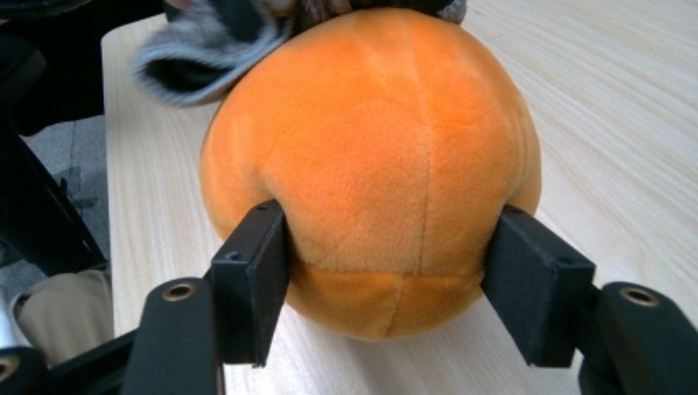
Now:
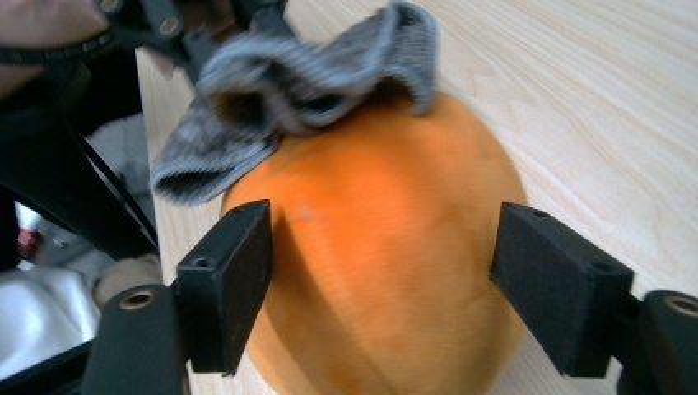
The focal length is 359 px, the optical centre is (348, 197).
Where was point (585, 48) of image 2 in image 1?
[565, 93]
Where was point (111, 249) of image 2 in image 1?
[43, 262]
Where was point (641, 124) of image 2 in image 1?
[619, 168]
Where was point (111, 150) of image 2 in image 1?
[54, 152]
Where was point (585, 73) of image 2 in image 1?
[566, 115]
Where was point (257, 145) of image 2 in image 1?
moved
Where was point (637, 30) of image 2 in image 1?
[610, 82]
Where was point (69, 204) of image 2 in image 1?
out of view
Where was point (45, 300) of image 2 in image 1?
out of view
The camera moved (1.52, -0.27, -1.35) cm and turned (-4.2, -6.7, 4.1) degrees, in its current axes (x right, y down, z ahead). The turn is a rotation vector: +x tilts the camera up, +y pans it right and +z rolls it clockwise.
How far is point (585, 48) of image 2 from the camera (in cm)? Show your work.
In image 1: (565, 93)
Lens distortion: small
Without the rotation = (565, 93) rotated by (4.2, 6.7, -4.1) degrees = (624, 35)
Parallax in x = 624 − 585 = 39 px
Pixels from centre = 624 − 348 = 276 px
Depth = (focal length × move right − pixels from centre × move ahead) / parallax = (359 × 1.52 − 276 × (-1.35)) / 39 = (545.68 − (-372.6)) / 39 = 918.28 / 39 = 23.5 cm
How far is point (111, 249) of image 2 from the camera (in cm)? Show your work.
In image 1: (43, 262)
Lens distortion: small
Without the rotation = (43, 262) rotated by (4.2, 6.7, -4.1) degrees = (116, 249)
Parallax in x = 116 − 111 = 5 px, too small to triangulate
Estimated depth ≈ 49.1 cm
